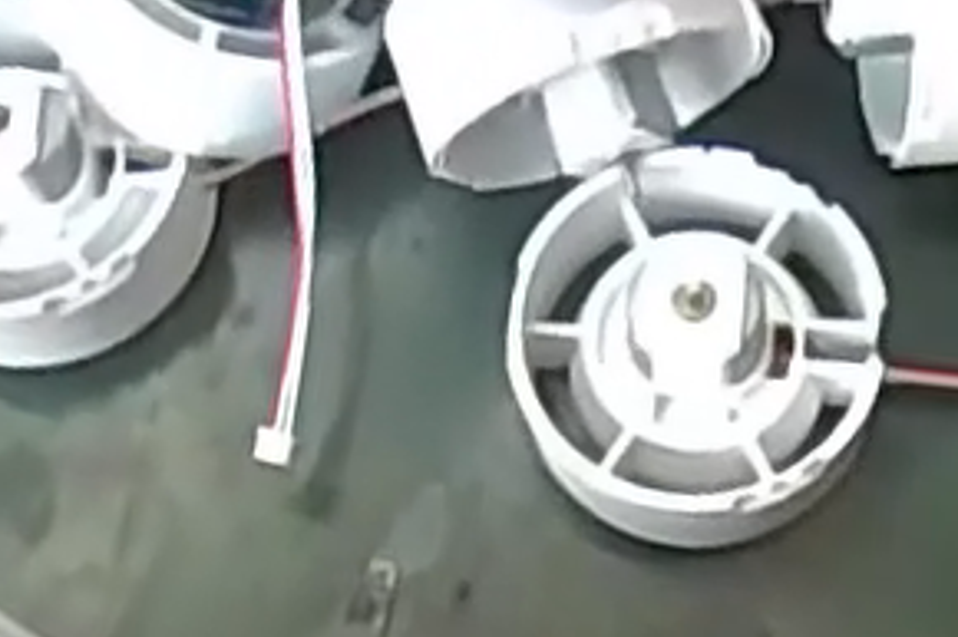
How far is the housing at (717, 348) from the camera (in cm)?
29.3
